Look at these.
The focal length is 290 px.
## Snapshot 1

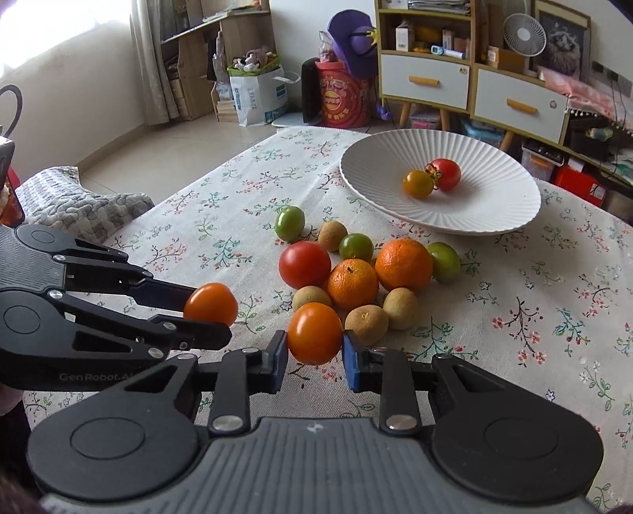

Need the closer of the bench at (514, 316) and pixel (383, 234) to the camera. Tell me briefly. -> It looks like the bench at (514, 316) is nearer.
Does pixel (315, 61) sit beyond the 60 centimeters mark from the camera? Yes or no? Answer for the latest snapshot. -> yes
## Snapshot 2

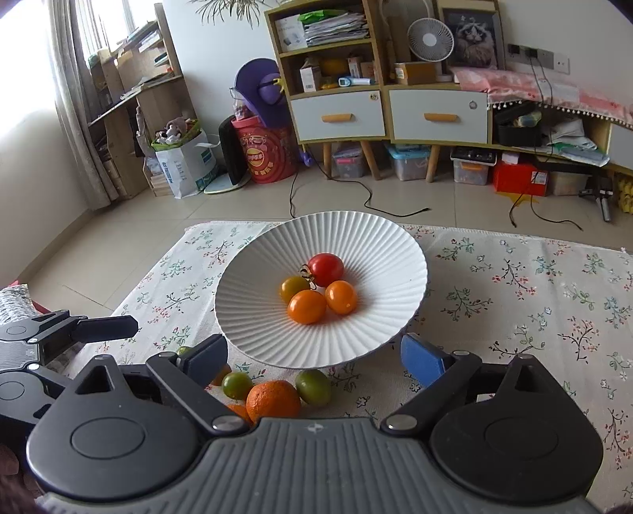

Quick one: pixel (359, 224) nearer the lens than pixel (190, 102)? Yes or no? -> yes
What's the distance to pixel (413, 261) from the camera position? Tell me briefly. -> It's 27 centimeters away.
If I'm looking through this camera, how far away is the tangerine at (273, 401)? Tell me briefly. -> It's roughly 19 centimeters from the lens.
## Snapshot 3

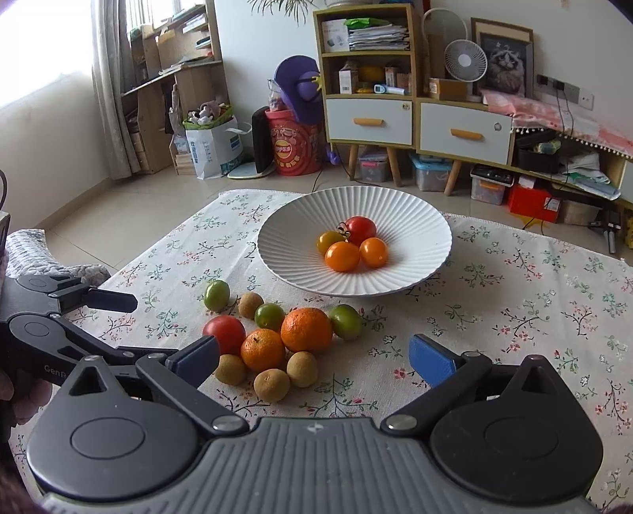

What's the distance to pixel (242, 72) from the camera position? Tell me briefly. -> Roughly 139 centimeters from the viewpoint.
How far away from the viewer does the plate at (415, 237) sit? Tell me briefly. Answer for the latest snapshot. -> I'd say 31 centimeters.
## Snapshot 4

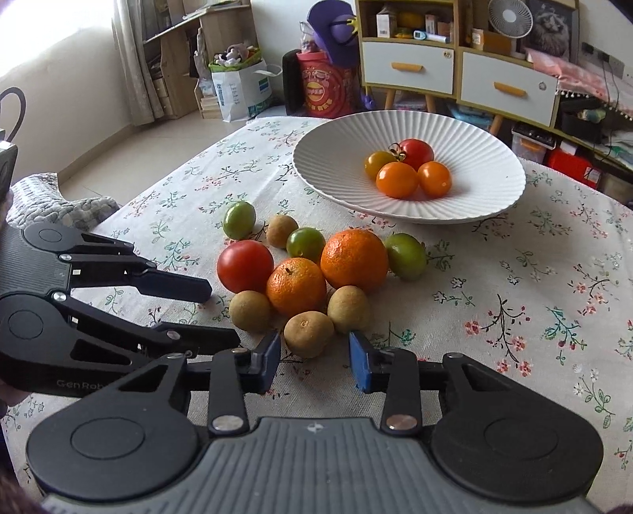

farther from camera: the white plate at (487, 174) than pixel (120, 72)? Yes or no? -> no
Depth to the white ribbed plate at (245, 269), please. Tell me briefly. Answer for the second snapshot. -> It's about 32 centimeters away.
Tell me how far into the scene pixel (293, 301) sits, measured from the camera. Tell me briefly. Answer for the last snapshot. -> Roughly 16 centimeters from the viewpoint.
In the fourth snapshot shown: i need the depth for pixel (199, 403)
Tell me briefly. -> About 15 centimeters from the camera.
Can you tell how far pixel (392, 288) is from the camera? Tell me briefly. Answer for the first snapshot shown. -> Approximately 19 centimeters.
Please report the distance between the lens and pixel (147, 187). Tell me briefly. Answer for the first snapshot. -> About 115 centimeters.
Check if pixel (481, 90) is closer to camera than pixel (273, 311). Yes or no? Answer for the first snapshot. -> no
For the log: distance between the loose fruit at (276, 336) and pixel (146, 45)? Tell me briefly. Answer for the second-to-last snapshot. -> About 255 centimeters.
